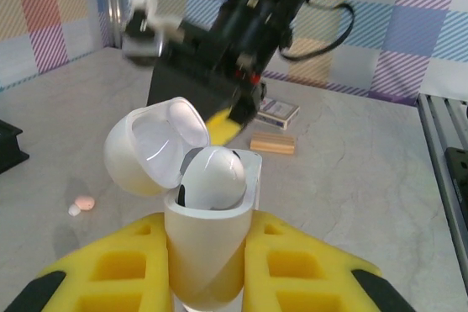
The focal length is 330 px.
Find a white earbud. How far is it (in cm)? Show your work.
Pixel: (213, 182)
Edges: (183, 174), (245, 183)
Size in the image = sqrt((245 - 183)^2 + (183 - 174)^2) = 63 px
Real size: about 1.5 cm
Depth = focal length * real size / size in the image = 330 * 1.5 / 63 = 7.9 cm
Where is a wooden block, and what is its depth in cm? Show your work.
Pixel: (264, 141)
Edges: (251, 140), (295, 145)
Size in the image = sqrt((295 - 251)^2 + (145 - 140)^2) = 44 px
Real size: about 6.0 cm
Depth = focal length * real size / size in the image = 330 * 6.0 / 44 = 45.0 cm
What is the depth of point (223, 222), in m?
0.068
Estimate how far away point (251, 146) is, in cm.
46.6
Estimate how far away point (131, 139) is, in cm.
7.2
